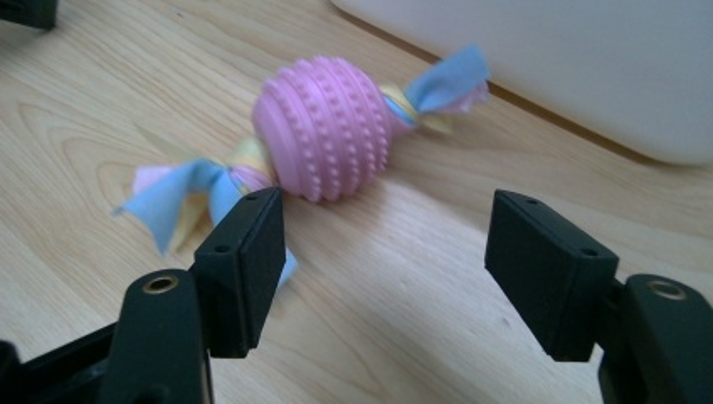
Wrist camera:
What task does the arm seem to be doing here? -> It looks to be moving in with its jaws open to pick up the pink studded toy.
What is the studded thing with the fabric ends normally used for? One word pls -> Play
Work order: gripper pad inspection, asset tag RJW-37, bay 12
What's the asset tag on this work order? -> The asset tag is RJW-37.
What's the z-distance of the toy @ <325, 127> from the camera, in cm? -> 12.8 centimetres
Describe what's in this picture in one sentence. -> A pink studded ball with blue, yellow and pink fabric strips tied at its ends lies on a light wood surface, with black gripper jaws in front and a white object at the upper right.
